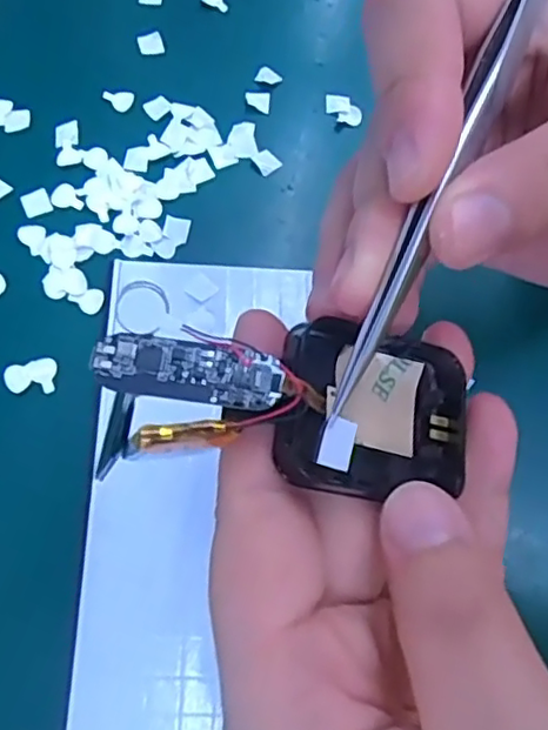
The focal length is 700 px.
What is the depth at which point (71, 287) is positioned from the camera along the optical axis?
22.7cm

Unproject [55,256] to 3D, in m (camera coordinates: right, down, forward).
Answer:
(-0.073, -0.036, 0.230)

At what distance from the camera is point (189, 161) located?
0.815ft

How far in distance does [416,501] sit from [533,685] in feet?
0.112

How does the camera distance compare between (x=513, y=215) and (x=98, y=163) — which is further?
(x=98, y=163)

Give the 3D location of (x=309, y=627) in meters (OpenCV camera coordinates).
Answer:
(0.006, 0.043, 0.121)

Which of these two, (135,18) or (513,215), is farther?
(135,18)

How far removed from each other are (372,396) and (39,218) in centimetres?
14.6

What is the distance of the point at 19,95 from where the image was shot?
0.822ft

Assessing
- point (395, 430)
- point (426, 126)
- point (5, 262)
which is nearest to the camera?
point (426, 126)

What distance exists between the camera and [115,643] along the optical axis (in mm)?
194

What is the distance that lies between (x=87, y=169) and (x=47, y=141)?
0.065 feet

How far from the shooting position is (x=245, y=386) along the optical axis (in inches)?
5.01

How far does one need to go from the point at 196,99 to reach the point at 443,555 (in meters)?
0.199

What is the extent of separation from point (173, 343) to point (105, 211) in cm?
12.7

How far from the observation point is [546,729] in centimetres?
10.4

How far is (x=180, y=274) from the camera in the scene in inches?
9.24

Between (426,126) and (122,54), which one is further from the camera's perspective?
(122,54)

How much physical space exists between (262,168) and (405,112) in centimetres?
13.3

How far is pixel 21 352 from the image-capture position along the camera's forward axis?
0.219 meters

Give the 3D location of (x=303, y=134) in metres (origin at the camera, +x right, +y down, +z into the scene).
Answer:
(0.011, -0.087, 0.260)

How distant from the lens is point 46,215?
0.236 metres

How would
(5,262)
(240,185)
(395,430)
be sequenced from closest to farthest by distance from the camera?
1. (395,430)
2. (5,262)
3. (240,185)
